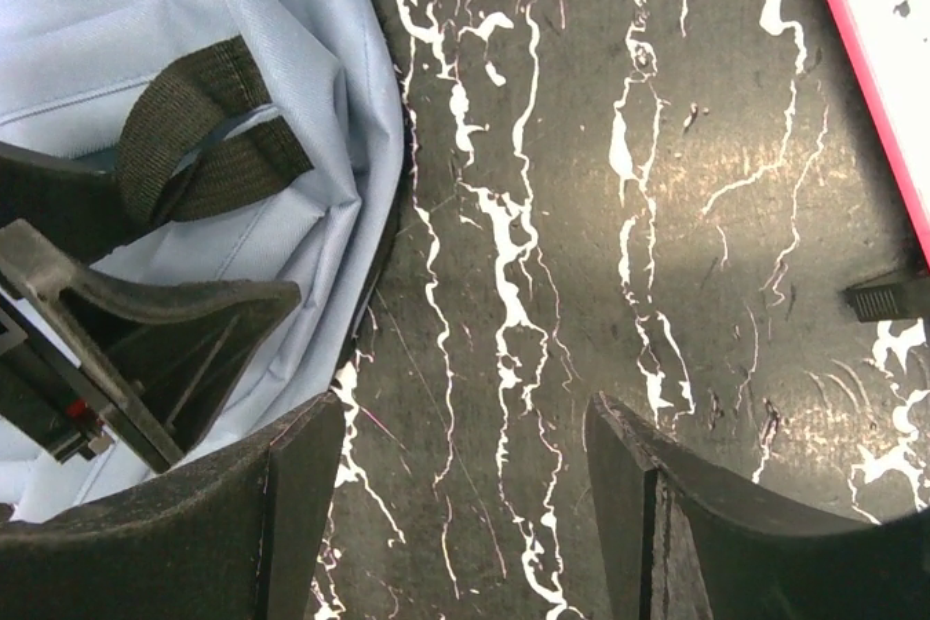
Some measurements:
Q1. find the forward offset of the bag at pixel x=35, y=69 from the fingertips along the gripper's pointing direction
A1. 0.135 m.

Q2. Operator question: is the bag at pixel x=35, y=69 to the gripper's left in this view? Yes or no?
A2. Yes.

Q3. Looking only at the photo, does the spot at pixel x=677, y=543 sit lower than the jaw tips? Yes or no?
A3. Yes.

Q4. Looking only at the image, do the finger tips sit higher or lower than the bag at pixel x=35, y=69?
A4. Lower.

